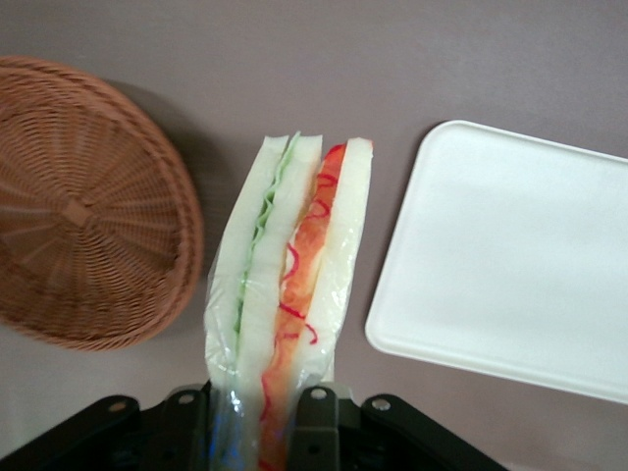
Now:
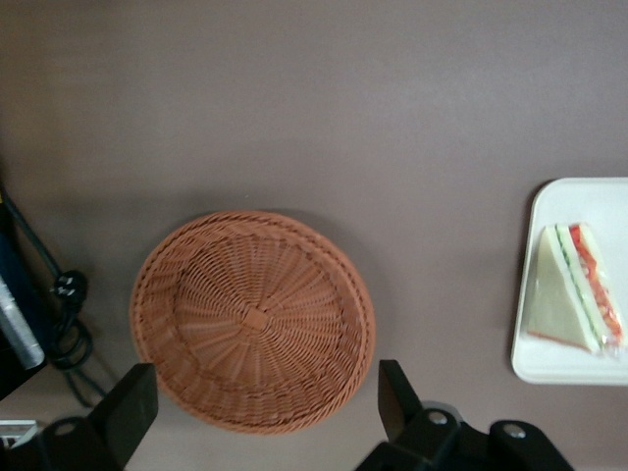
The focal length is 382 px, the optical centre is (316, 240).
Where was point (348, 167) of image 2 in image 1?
[211, 47]
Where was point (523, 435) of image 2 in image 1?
on the gripper
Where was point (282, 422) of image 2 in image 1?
[90, 338]
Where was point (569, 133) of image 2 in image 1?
[480, 66]
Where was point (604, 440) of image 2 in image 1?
[448, 423]
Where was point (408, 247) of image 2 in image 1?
hidden
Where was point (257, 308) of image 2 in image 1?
[79, 200]
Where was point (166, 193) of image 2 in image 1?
out of view
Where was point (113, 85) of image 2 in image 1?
out of view
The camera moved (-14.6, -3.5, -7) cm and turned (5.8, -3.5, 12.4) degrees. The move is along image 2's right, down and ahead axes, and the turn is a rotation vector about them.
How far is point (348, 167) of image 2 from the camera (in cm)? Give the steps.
Same point in image 1: (211, 47)
Lens distortion: small
Corrected for the turn = (211, 47) rotated by (-5.8, 3.5, -12.4) degrees = (207, 118)
Parallax in x = 207 - 348 = -141 px
Pixels from centre = 207 - 316 = -109 px
Depth = (focal length · move right - pixels from centre · move ahead) / parallax = (382 · (-14.6) - (-109) · (-7)) / (-141) = (-5577.2 - 763) / (-141) = -6340.2 / (-141) = 45.0 cm
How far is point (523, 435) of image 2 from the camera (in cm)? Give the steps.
Same point in image 1: it moves with the camera, so can't triangulate
Depth by eye ≈ 9.4 cm
